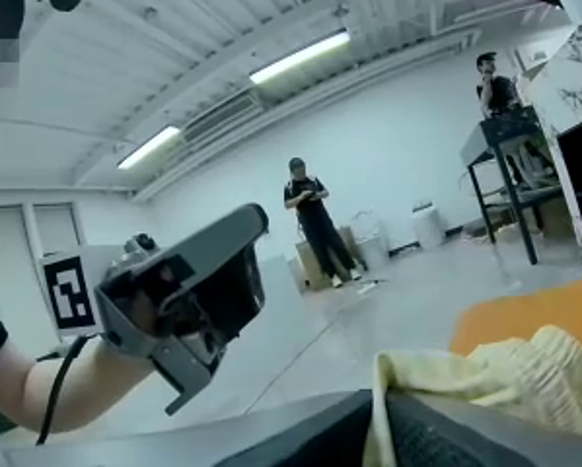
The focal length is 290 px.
depth reading for the point at (x=263, y=49): 322 cm
depth gap the point at (x=481, y=174) vs the point at (x=507, y=255): 156 cm
true distance the point at (x=199, y=411) to the point at (x=168, y=59): 326 cm
spatial distance the point at (x=507, y=255) to the point at (x=213, y=195): 446 cm
